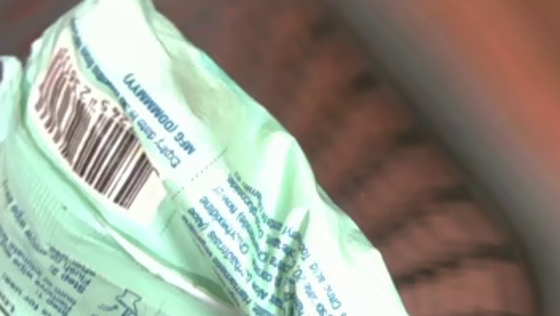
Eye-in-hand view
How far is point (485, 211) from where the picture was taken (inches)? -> 18.7 in.
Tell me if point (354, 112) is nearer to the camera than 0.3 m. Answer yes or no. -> No.
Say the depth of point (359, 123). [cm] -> 48.9 cm.
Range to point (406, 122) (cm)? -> 49.5 cm.
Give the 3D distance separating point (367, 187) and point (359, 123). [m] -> 0.062 m.
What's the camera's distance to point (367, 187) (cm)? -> 47.0 cm.
